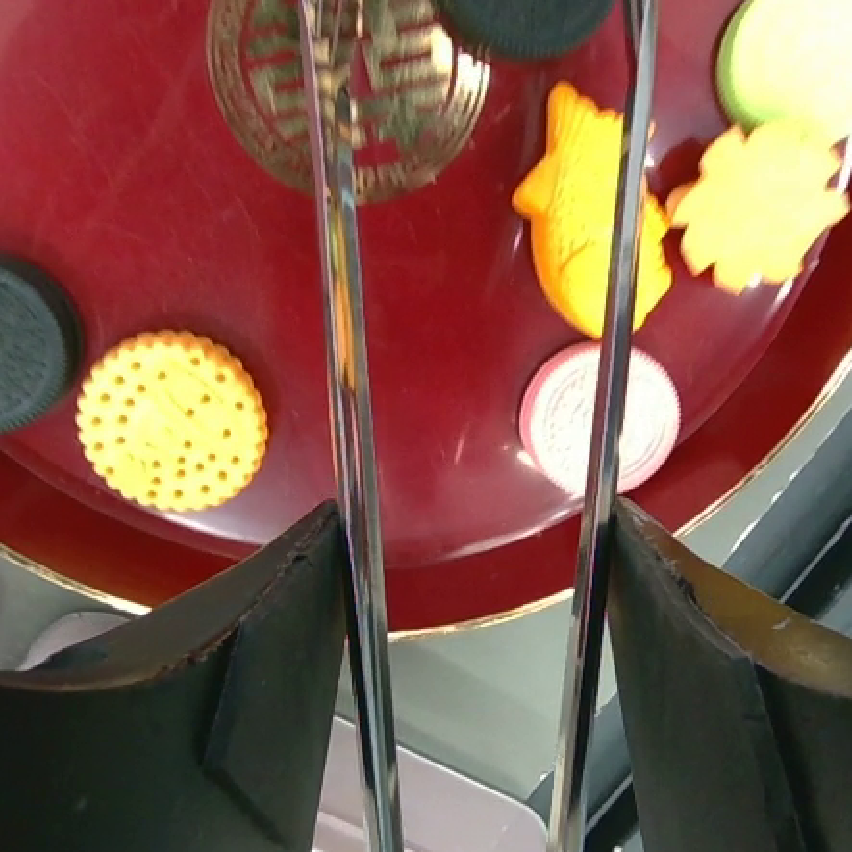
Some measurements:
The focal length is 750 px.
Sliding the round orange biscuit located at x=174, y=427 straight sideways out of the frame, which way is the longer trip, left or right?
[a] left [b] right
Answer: [b]
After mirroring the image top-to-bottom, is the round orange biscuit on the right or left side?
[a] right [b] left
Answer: [b]
